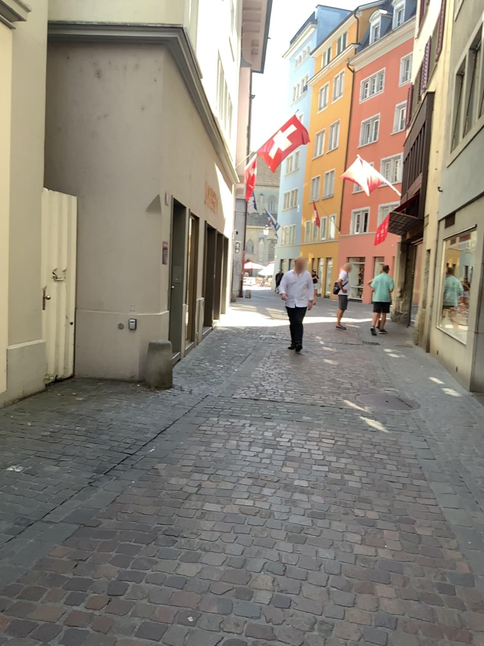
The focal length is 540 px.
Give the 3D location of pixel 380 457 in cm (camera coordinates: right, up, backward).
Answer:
(110, -108, -432)

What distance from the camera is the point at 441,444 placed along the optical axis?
4.80 meters

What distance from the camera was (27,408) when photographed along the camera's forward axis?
16.1ft

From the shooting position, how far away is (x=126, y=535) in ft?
9.25

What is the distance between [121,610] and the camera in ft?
7.24

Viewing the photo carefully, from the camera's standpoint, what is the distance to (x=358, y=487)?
365cm

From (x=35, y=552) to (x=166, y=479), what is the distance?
109 centimetres

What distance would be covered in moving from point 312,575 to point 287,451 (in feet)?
5.81

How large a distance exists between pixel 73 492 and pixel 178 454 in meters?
0.96

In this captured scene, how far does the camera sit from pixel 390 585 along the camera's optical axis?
2.51 metres

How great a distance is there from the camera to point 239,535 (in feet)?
9.41

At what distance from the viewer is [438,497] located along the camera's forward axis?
3602 millimetres

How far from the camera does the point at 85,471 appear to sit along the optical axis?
3.68 m

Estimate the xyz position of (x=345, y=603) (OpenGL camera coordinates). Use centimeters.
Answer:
(45, -123, -235)

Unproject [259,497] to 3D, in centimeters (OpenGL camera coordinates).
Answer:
(10, -110, -338)
